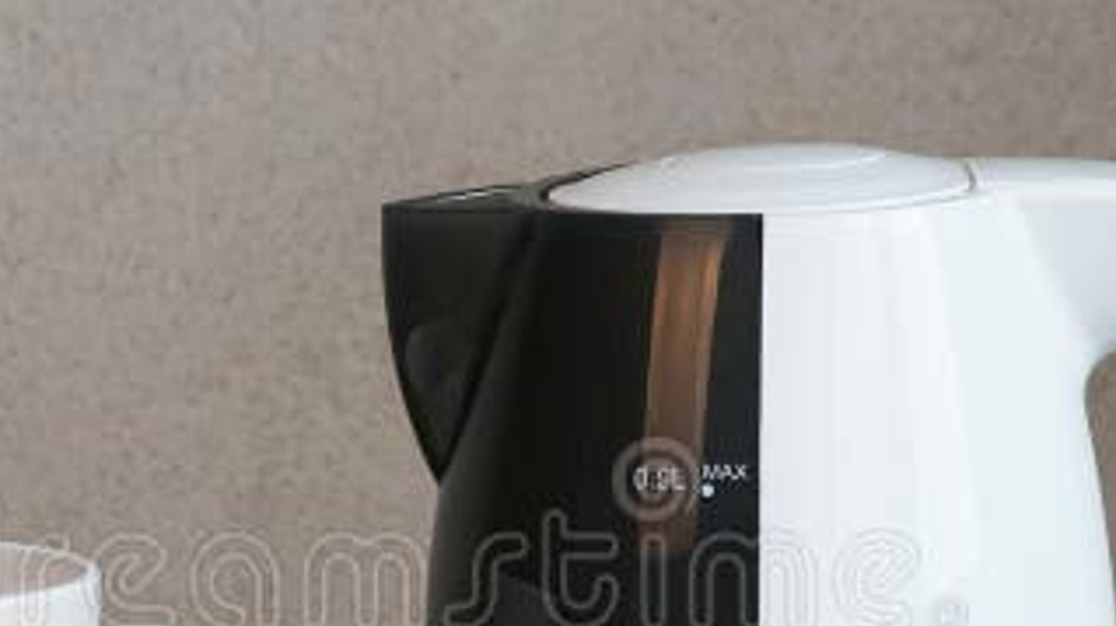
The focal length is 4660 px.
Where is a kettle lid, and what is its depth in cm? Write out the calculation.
Location: (771, 180)
Edges: (547, 197), (970, 173)
Size in pixels = √((970 − 547)² + (197 − 173)²) = 424 px
Real size ≈ 7.9 cm
Depth = focal length × real size ÷ size in pixels = 4660 × 7.9 ÷ 424 = 86.8 cm
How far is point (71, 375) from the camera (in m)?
1.13
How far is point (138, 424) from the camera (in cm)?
113.1
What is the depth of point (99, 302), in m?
1.12
